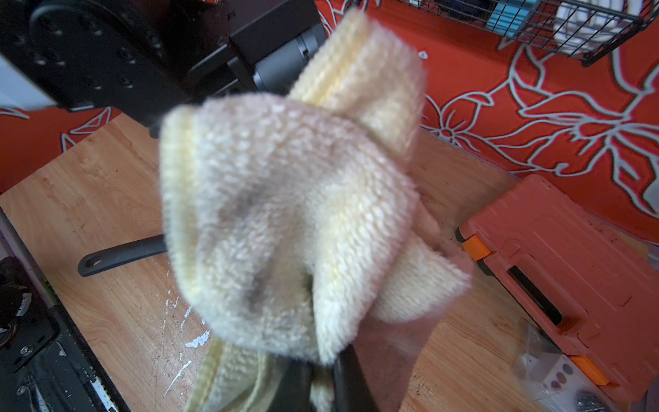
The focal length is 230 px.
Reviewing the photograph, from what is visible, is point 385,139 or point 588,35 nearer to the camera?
point 385,139

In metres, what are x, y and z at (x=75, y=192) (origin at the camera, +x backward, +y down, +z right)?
(-0.500, -0.016, -0.537)

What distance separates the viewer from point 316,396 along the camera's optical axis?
0.195 ft

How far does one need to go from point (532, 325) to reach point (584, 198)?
0.28 m

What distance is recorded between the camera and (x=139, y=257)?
1.099 feet

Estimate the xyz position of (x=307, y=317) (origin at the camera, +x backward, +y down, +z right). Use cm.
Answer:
(-7.0, 3.3, -0.5)

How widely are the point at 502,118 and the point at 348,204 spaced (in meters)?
0.55

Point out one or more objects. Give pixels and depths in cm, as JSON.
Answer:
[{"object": "cream cloth", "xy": [285, 213], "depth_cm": 6.1}, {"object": "orange case", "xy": [553, 256], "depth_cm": 35.8}]

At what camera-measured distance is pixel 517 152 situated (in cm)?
47.8

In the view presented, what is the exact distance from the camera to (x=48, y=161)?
57.0 centimetres

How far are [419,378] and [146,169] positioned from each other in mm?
655

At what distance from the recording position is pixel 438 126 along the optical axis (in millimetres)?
553

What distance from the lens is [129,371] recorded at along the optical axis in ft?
1.16

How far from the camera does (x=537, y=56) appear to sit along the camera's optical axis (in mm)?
365

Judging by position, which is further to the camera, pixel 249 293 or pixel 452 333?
pixel 452 333

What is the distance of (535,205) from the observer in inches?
15.62

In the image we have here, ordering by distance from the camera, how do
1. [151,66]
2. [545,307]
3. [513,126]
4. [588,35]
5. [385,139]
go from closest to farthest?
[385,139] < [151,66] < [588,35] < [545,307] < [513,126]

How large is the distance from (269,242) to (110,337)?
0.49 meters
